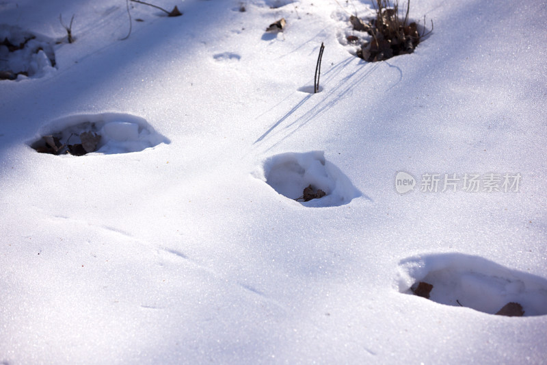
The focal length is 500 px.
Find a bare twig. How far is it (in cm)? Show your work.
Pixel: (318, 70)
Edge pixels: (314, 93), (322, 42)
Apparent size = √((322 − 314)² + (93 − 42)²) = 52 px
True size ≈ 14.0 cm
Depth = focal length × true size / apparent size = 500 × 14.0 / 52 = 134.6 cm
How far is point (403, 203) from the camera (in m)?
1.042
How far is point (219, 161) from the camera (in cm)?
118.2
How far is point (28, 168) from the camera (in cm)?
117.9
